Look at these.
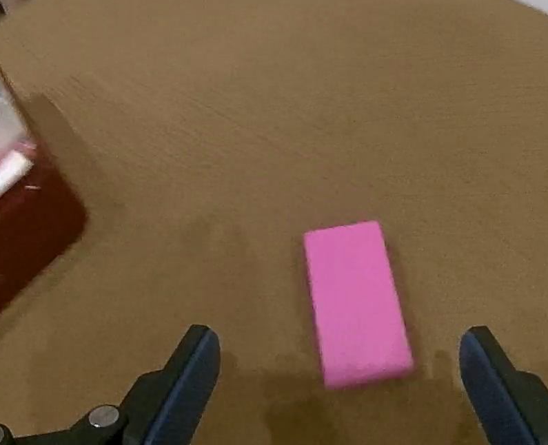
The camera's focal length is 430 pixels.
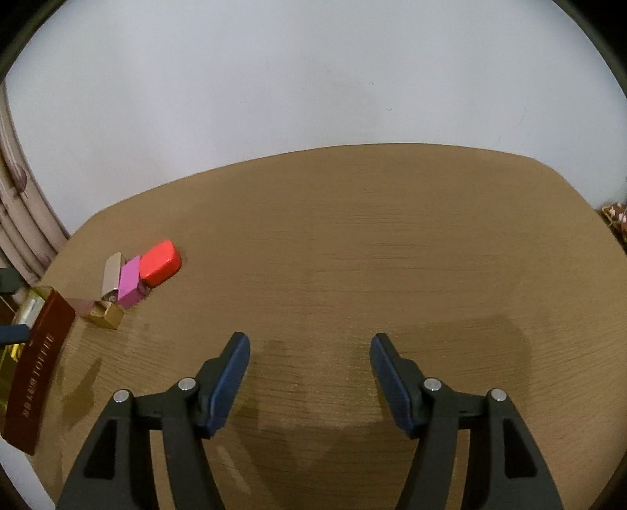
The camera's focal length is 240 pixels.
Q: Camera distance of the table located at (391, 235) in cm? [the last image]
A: 16.1 cm
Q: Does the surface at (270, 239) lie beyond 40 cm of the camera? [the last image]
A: No
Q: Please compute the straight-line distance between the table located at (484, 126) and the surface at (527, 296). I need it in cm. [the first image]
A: 10.2 cm
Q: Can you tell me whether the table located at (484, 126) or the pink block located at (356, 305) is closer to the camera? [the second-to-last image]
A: The pink block
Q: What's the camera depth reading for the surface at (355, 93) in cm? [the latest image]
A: 28.9 cm
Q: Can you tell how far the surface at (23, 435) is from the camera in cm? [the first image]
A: 15.2 cm
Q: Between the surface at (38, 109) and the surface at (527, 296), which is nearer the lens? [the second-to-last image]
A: The surface at (527, 296)
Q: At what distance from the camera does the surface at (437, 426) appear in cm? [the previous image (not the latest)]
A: 13.6 cm
